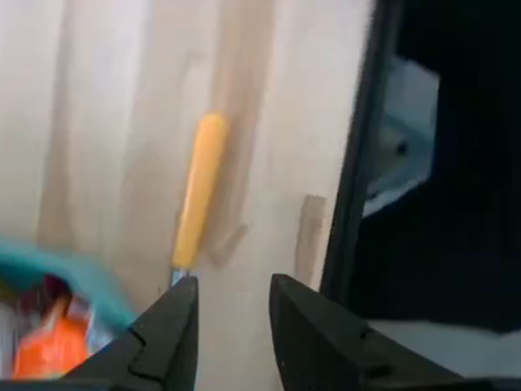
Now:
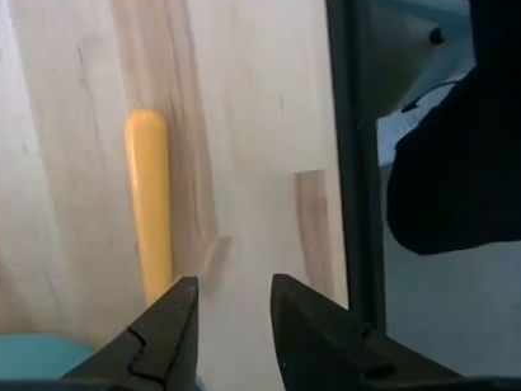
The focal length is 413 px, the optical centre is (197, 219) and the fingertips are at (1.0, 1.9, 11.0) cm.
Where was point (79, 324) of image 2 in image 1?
[111, 264]
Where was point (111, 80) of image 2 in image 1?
[199, 86]
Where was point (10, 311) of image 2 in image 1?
[62, 238]
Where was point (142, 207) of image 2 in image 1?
[193, 186]
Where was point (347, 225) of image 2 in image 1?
[331, 242]
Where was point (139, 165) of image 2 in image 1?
[200, 153]
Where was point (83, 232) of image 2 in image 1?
[140, 191]
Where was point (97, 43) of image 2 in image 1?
[199, 58]
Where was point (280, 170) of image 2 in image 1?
[297, 189]
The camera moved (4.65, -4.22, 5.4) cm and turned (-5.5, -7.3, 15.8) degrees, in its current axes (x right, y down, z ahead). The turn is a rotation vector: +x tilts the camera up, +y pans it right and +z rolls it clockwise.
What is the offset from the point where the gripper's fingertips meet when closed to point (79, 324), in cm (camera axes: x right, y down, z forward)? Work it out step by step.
Match in image 1: (111, 264)
Lens distortion: small
Without the rotation = (111, 264) rotated by (5.5, 7.3, -15.8) degrees = (174, 238)
Disparity in x = 174 - 79 = 95 px
Pixels from centre = 174 - 197 = -23 px
Depth = (focal length · move right - pixels from centre · move ahead) / disparity = (413 · 4.65 - (-23) · 5.4) / 95 = (1920.45 - (-124.2)) / 95 = 2044.65 / 95 = 21.5 cm
Right of the camera = (x - centre x) · depth / focal length = (79 - 197) · 21.5 / 413 = -6.1 cm
Down from the camera = (y - centre y) · depth / focal length = (324 - 219) · 21.5 / 413 = 5.5 cm
From the fingertips = (right, down, depth) - fingertips = (-6.1, 5.5, 21.5) - (1.0, 1.9, 11.0) = (-7.1, 3.6, 10.5) cm
If I closed now, would that point be between the fingertips? no
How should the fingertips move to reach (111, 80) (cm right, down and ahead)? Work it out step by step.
Match in image 1: (199, 86)
Lens distortion: small
Without the rotation = (199, 86) rotated by (5.5, 7.3, -15.8) degrees = (209, 38)
Disparity in x = 209 - 111 = 98 px
Pixels from centre = 209 - 197 = 12 px
Depth = (focal length · move right - pixels from centre · move ahead) / disparity = (413 · 4.65 - 12 · 5.4) / 98 = (1920.45 - 64.8) / 98 = 1855.65 / 98 = 18.9 cm
Right of the camera = (x - centre x) · depth / focal length = (111 - 197) · 18.9 / 413 = -3.9 cm
Down from the camera = (y - centre y) · depth / focal length = (80 - 219) · 18.9 / 413 = -6.4 cm
From the fingertips = (right, down, depth) - fingertips = (-3.9, -6.4, 18.9) - (1.0, 1.9, 11.0) = (-4.9, -8.3, 7.9) cm
If I closed now, would that point be between the fingertips? no
